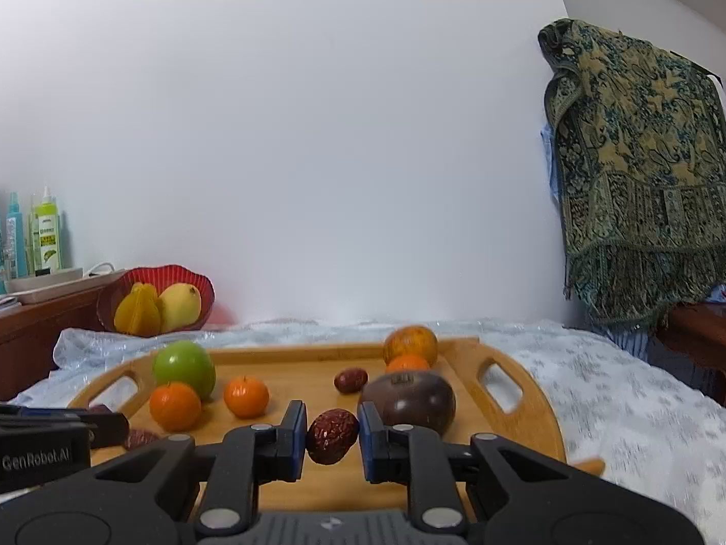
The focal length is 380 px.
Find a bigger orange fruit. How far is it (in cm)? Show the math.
Position in the image: (418, 340)
Edges: (384, 344), (437, 345)
Span in pixels = √((437 − 384)² + (345 − 344)²) = 53 px
Physical span ≈ 4.9 cm
Distance = focal length × physical span / span in pixels = 380 × 4.9 / 53 = 35.1 cm
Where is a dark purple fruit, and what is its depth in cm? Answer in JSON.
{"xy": [415, 398], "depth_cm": 22.3}
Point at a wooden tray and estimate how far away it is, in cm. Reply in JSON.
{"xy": [296, 373], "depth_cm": 37.9}
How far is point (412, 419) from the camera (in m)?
0.219
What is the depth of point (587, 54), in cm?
50.7
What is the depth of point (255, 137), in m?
0.681
